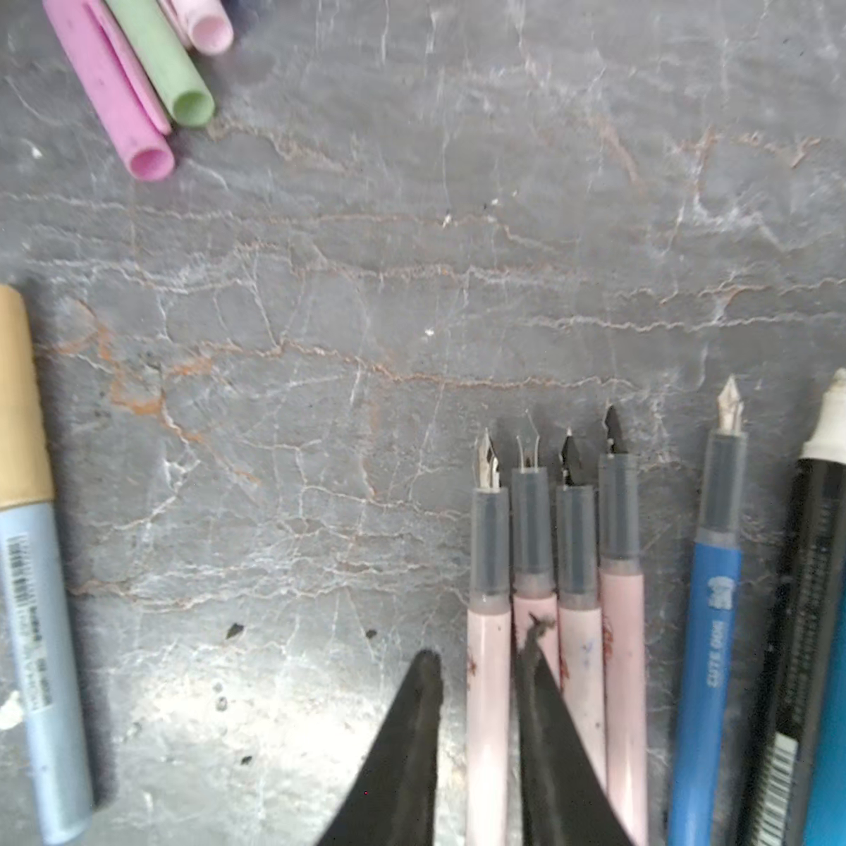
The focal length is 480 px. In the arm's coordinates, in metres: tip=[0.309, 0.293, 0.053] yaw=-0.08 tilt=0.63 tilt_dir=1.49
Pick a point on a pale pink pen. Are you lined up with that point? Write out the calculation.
Pale pink pen: at (488, 629)
Where the gripper would land if lowered vertically: (473, 637)
Offset right in the image: about 0.004 m
Offset up in the image: about 0.002 m
Image right, in the arm's axes = (cos(yaw), sin(yaw)) = (cos(-0.08), sin(-0.08)) = (0.997, -0.080)
Image up, in the arm's axes = (-sin(yaw), cos(yaw)) = (0.080, 0.997)
Move = offset right * image right + offset up * image up = 0.004 * (0.997, -0.080) + 0.002 * (0.080, 0.997) = (0.004, 0.002) m
Target = tip + move = (0.309, 0.293) + (0.004, 0.002) = (0.313, 0.295) m
Distance to move = sqrt(0.004^2 + 0.002^2) = 0.004 m
Lined up (within 0.02 m)? 0.004 < 0.02, so yes
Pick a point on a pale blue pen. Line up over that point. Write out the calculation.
Pale blue pen: at (27, 586)
Where the gripper would land if lowered vertically: (473, 637)
Offset right in the image: about -0.116 m
Offset up in the image: about 0.013 m
Image right, in the arm's axes = (cos(yaw), sin(yaw)) = (cos(-0.08), sin(-0.08)) = (0.997, -0.080)
Image up, in the arm's axes = (-sin(yaw), cos(yaw)) = (0.080, 0.997)
Move = offset right * image right + offset up * image up = -0.116 * (0.997, -0.080) + 0.013 * (0.080, 0.997) = (-0.115, 0.022) m
Target = tip + move = (0.309, 0.293) + (-0.115, 0.022) = (0.194, 0.315) m
Distance to move = sqrt((-0.115)^2 + 0.022^2) = 0.117 m
Lined up before moving (within 0.02 m)? 0.117 >= 0.02, so no
